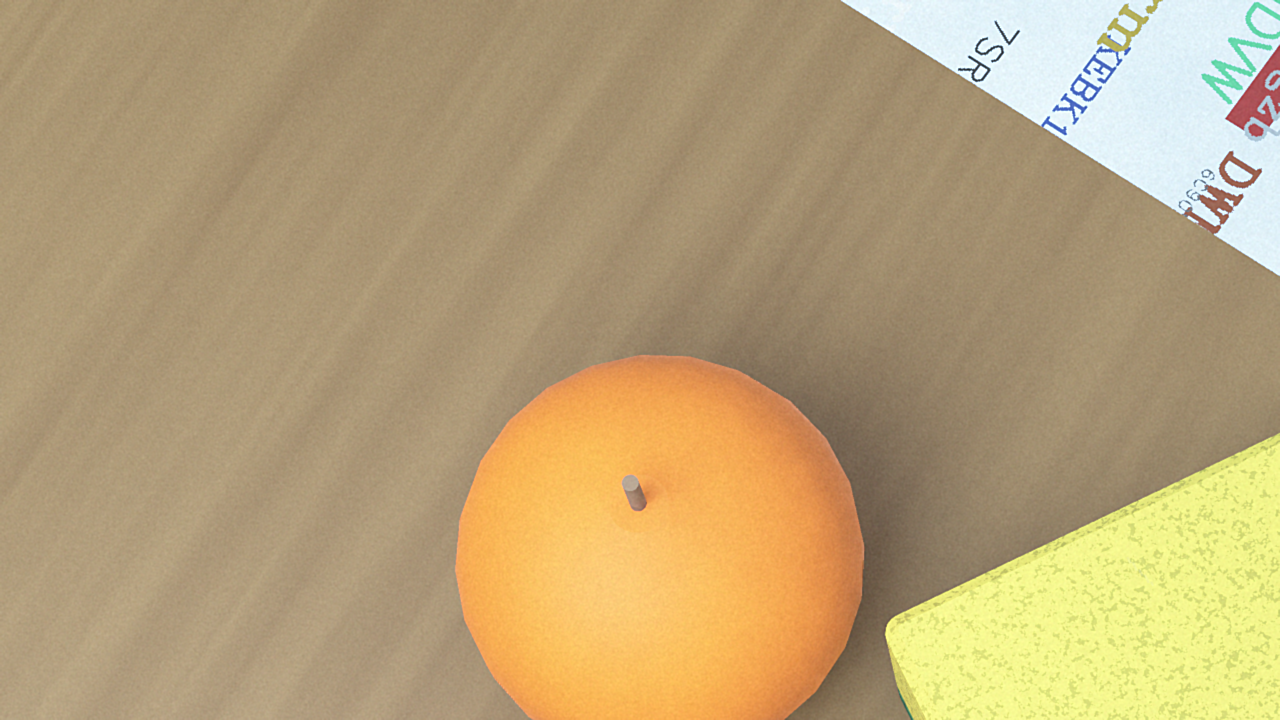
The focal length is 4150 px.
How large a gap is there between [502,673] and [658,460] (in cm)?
4.2

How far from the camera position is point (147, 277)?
2.260ft

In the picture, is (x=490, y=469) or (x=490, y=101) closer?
(x=490, y=469)

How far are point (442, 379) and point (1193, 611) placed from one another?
13.6cm

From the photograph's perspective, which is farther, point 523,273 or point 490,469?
point 523,273

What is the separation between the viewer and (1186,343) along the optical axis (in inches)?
26.15

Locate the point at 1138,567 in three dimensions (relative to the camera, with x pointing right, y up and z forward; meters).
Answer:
(0.074, -0.031, 0.614)

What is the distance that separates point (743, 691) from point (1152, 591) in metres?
0.062

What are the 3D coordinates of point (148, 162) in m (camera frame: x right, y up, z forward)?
(-0.082, 0.033, 0.696)

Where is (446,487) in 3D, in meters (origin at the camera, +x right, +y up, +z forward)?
(-0.031, -0.021, 0.671)

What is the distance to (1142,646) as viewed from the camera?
24.02 inches

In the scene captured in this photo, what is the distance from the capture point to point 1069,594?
0.614m

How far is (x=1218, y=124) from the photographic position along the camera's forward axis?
0.675 meters

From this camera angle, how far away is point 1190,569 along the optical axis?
613 millimetres

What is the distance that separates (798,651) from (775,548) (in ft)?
0.055

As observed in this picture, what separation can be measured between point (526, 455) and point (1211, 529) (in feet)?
0.335

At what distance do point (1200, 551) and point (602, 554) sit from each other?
0.089 meters

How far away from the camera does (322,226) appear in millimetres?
688

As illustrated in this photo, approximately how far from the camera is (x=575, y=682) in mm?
610

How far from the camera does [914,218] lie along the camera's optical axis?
0.677 meters
